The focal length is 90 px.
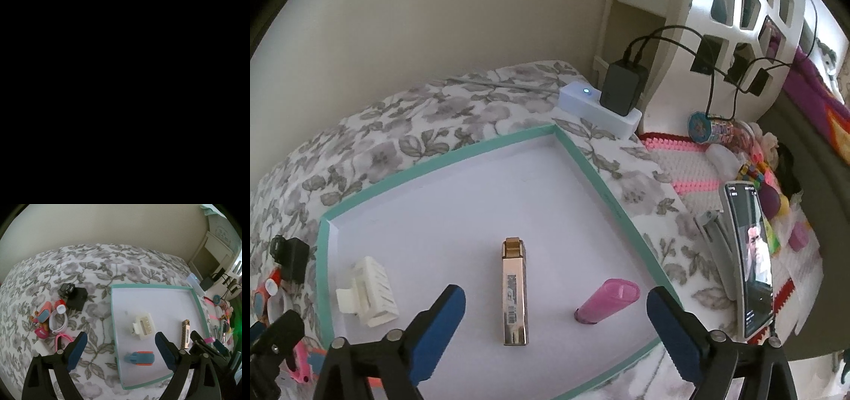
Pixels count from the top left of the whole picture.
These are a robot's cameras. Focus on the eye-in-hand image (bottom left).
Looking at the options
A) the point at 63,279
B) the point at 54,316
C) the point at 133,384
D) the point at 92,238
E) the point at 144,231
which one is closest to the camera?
the point at 133,384

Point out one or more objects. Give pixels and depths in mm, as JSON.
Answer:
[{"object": "white strap", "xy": [59, 322], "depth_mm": 192}, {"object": "gold rectangular case", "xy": [185, 334], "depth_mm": 191}, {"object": "blue-and-orange clip", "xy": [140, 358], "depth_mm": 116}, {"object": "black adapter", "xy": [77, 299], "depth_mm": 198}]

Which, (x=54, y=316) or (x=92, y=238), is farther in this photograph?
(x=92, y=238)

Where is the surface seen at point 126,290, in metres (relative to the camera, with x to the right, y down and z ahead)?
(0.017, -0.045, 0.241)

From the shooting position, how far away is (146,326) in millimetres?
183

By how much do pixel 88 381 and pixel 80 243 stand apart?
1.863ft

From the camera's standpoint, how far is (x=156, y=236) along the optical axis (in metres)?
0.349

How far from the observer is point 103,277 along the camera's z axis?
0.264 m

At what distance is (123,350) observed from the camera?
183mm

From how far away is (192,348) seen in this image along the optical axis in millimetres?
97

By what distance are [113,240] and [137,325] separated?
428 millimetres

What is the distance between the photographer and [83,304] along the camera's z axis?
0.215 meters

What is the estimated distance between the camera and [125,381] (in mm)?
152

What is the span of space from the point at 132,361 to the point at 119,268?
0.264 m

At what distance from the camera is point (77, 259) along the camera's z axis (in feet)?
0.973

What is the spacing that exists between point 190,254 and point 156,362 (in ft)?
2.099

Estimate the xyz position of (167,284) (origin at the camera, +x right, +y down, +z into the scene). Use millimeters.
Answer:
(164, -82, 288)

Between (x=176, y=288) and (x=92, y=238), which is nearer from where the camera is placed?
(x=176, y=288)
